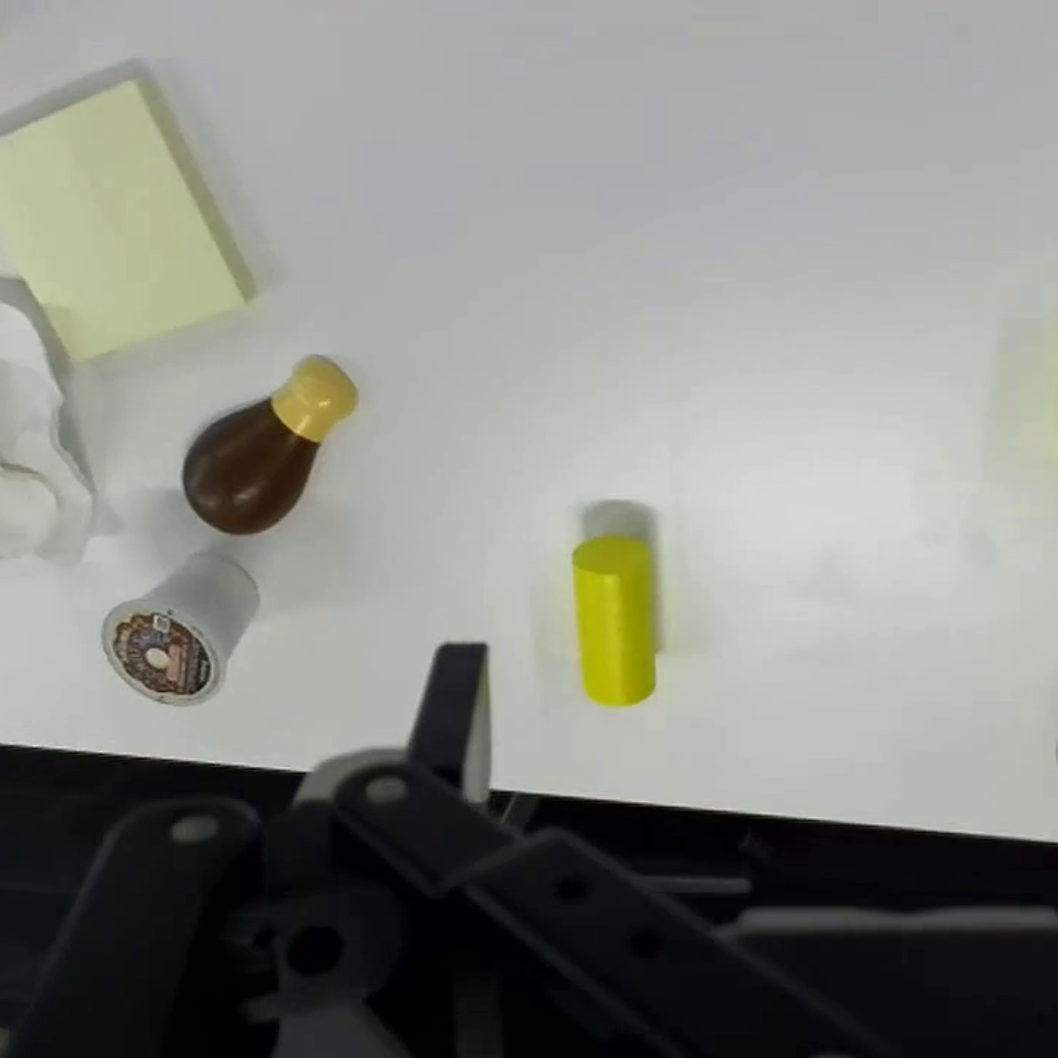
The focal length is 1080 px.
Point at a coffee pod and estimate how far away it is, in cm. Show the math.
Pixel: (200, 623)
Edge pixels: (123, 677), (257, 590)
Size in the image = √((257 − 123)² + (677 − 590)²) = 160 px
Real size ≈ 6.0 cm
Depth = focal length × real size ÷ size in the image = 1080 × 6.0 ÷ 160 = 40.5 cm
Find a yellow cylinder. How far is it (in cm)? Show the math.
Pixel: (613, 623)
Edge pixels: (577, 622), (652, 619)
Size in the image = √((652 − 577)² + (622 − 619)²) = 75 px
Real size ≈ 2.8 cm
Depth = focal length × real size ÷ size in the image = 1080 × 2.8 ÷ 75 = 40.3 cm
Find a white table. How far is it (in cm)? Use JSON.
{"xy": [839, 265], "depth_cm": 34.3}
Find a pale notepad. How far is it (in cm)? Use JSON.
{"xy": [110, 221], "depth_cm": 36.1}
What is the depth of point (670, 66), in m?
0.32
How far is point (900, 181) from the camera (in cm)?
32.7
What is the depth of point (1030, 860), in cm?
152.2
